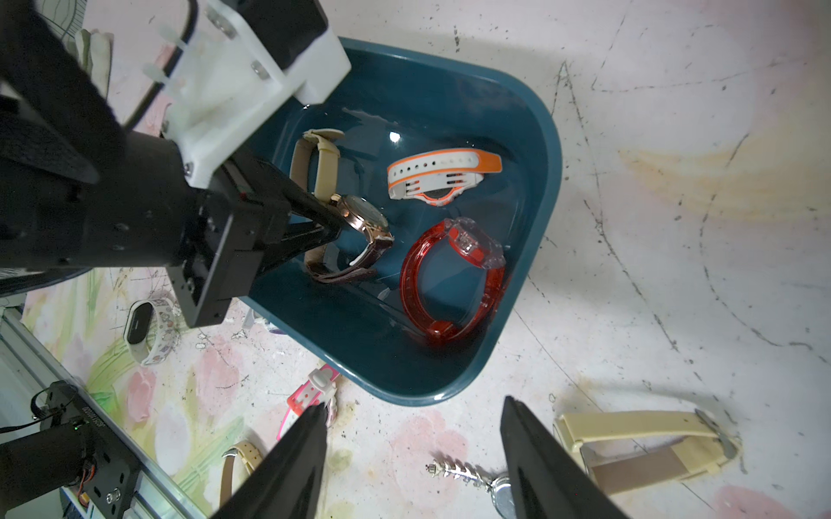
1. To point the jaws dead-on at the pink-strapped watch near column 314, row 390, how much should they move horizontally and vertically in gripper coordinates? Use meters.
Left by 0.071 meters, then down by 0.088 meters.
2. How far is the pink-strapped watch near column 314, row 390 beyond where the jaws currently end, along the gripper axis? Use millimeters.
84 millimeters.
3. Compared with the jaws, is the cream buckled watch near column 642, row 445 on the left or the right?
Right.
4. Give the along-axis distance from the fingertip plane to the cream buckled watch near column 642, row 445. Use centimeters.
4.1 centimeters.
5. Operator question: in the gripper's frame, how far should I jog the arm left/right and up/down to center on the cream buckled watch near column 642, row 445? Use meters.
Right by 0.130 meters, then down by 0.076 meters.
